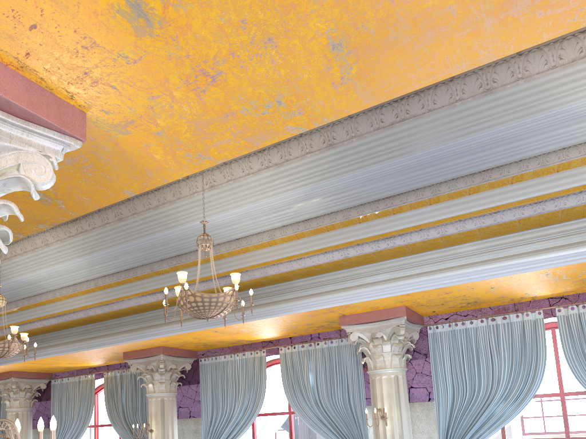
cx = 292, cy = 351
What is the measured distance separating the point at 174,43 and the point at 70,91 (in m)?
0.60

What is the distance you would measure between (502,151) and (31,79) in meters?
4.61

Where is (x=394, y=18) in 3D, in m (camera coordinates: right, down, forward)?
(0.40, -1.31, 1.93)

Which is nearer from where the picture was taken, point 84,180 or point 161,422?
point 84,180

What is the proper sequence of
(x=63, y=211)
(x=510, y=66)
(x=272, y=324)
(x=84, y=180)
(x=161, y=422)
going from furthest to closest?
(x=161, y=422) → (x=272, y=324) → (x=510, y=66) → (x=63, y=211) → (x=84, y=180)

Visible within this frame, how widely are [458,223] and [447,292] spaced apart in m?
1.06

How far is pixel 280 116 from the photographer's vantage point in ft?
8.26

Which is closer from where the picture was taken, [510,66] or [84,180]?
[84,180]

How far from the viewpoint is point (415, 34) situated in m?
2.02

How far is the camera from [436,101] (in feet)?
16.3

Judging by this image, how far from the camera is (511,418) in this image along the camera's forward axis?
719 cm

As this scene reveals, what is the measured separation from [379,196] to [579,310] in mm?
3424

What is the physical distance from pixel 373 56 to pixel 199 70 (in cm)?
76

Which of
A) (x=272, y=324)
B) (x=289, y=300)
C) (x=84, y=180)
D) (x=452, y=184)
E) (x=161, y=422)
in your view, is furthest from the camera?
(x=161, y=422)

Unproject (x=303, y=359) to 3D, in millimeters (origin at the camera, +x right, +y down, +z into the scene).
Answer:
(184, 149, 8981)

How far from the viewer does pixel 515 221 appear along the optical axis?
563 cm

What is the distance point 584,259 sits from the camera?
5460mm

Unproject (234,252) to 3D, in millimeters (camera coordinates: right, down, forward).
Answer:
(-827, -1400, 6981)

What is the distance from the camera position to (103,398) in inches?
486

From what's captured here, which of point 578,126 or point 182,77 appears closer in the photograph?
point 182,77

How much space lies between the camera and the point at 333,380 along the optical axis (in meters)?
8.68

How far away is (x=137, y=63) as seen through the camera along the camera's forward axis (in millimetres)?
2091

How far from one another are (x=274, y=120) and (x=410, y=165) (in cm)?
338
